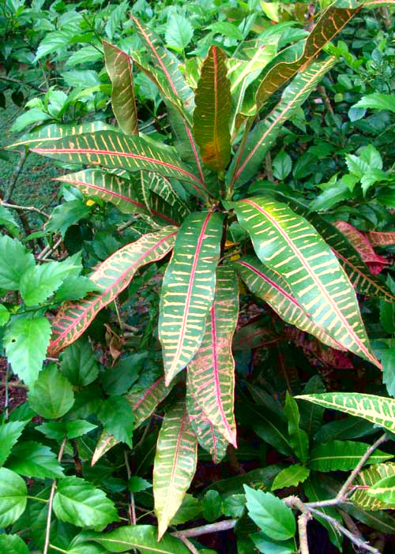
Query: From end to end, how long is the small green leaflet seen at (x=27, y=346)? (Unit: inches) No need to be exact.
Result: 3 inches.
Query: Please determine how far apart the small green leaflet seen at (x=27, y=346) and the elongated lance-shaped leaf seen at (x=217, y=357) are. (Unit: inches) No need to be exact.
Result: 8 inches.
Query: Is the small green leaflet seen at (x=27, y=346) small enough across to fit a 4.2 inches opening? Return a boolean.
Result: True
